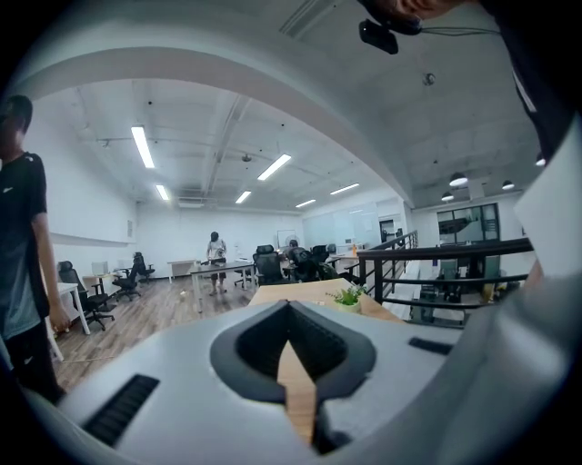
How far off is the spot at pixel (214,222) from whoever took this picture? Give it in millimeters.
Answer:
5068 millimeters
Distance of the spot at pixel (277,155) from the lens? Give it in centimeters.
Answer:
357.5 centimeters
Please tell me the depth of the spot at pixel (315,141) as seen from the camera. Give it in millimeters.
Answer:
3087 millimeters
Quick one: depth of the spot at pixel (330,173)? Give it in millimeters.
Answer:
4925 millimeters
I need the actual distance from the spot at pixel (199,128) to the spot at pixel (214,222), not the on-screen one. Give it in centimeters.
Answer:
372.9 centimeters
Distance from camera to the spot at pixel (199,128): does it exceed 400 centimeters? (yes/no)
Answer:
no
